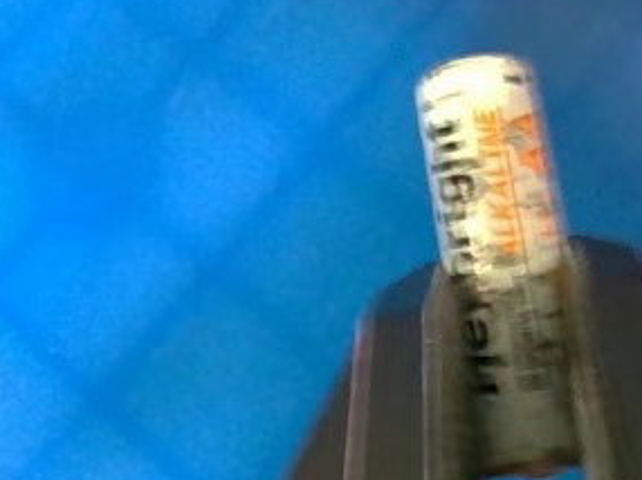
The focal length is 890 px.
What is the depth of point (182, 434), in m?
0.144
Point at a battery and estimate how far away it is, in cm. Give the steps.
Pixel: (481, 115)
Edges: (473, 57), (539, 471)
Apparent size = sqrt((539 - 473)^2 + (471 - 57)^2) = 419 px
True size: about 4.8 cm
Distance from the camera = focal length * true size / apparent size = 890 * 4.8 / 419 = 10.2 cm
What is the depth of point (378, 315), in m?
0.091
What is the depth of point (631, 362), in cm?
7.5
